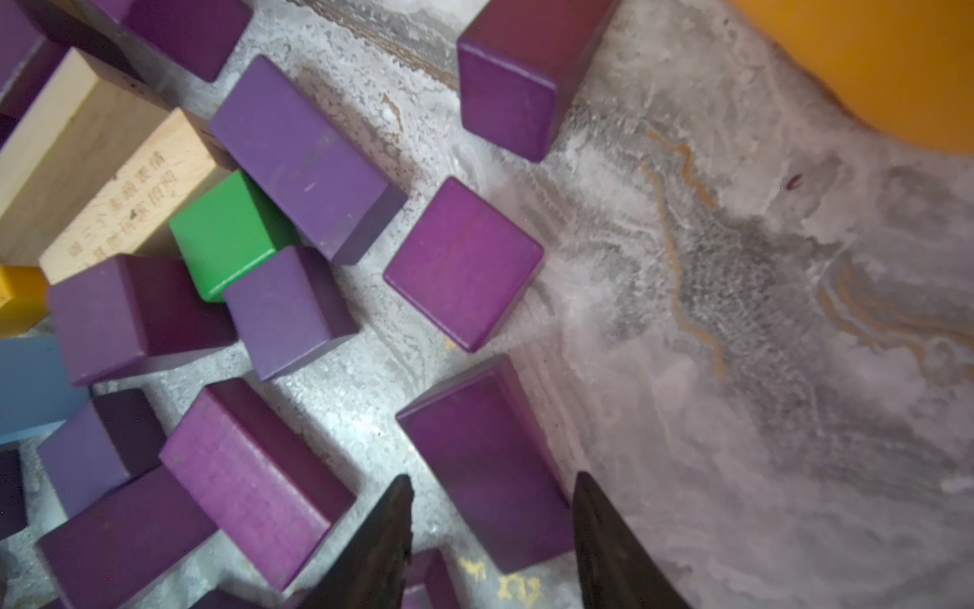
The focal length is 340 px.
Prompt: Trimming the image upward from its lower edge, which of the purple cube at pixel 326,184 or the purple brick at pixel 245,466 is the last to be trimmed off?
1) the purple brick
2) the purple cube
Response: 2)

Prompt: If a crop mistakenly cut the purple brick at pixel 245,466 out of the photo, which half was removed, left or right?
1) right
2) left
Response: 2)

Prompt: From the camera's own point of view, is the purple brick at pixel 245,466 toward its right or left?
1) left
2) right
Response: 1)

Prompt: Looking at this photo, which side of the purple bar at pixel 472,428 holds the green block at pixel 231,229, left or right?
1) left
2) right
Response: 1)

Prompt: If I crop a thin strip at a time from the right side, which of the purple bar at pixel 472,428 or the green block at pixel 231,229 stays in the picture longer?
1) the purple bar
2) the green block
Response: 2)

